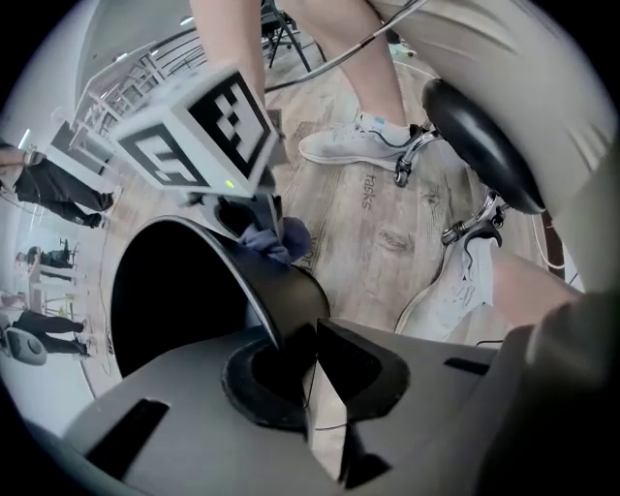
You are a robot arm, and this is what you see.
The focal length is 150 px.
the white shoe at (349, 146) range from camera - 0.311 m
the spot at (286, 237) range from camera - 0.197 m
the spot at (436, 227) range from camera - 0.290 m
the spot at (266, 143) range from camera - 0.091 m
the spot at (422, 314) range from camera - 0.214 m
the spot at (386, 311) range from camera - 0.270 m
